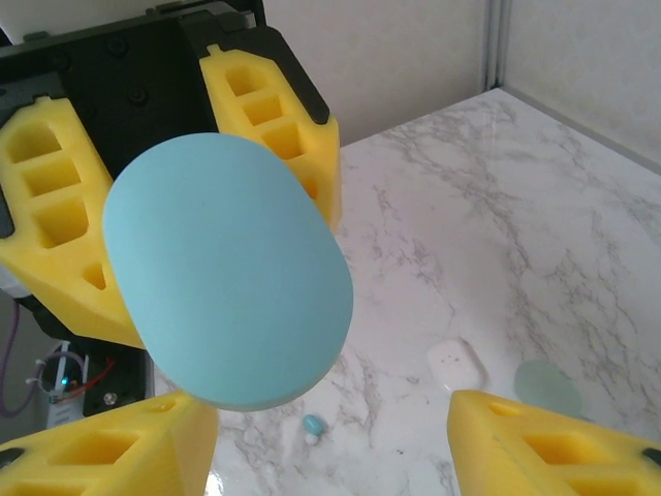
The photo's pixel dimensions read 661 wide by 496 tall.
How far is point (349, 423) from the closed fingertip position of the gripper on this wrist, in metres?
0.337

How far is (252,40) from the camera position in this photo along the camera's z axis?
120 mm

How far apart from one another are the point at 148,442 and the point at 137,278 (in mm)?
28

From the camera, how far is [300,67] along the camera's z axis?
118mm

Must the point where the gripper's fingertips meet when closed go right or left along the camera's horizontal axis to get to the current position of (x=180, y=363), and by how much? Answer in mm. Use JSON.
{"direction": "left", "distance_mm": 27}

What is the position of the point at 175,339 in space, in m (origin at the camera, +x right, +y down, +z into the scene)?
(-0.027, 0.016, 0.070)

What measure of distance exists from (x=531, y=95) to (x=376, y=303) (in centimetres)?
55.7

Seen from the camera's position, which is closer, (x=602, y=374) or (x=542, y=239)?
(x=602, y=374)

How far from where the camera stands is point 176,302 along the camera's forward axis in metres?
0.072

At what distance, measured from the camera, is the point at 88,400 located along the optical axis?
46.8cm

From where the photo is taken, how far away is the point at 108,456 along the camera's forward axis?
7.1 centimetres

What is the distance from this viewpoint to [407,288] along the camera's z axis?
1.635 ft

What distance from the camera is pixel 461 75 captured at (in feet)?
2.703

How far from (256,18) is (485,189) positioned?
517 mm

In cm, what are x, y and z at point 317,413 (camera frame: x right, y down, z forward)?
(-1.5, 17.1, 41.4)

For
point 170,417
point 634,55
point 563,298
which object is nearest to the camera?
point 170,417

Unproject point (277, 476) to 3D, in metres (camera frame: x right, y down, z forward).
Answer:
(-0.052, 0.216, 0.379)

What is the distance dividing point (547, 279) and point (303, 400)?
310 millimetres

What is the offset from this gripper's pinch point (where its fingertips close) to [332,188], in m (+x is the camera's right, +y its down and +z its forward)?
(-0.001, -0.051, 0.011)

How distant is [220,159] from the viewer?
88mm

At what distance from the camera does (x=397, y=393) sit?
1.347ft

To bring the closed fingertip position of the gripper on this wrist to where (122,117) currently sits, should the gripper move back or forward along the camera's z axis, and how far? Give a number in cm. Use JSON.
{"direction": "forward", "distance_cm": 3.8}

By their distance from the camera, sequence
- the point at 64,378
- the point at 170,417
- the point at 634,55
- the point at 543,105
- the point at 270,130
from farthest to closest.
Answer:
the point at 543,105 > the point at 634,55 > the point at 64,378 > the point at 270,130 > the point at 170,417

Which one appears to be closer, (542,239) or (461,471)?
(461,471)

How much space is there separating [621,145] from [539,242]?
259 mm

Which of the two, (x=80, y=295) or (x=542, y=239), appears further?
(x=542, y=239)

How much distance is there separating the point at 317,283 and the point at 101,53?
10.4 centimetres
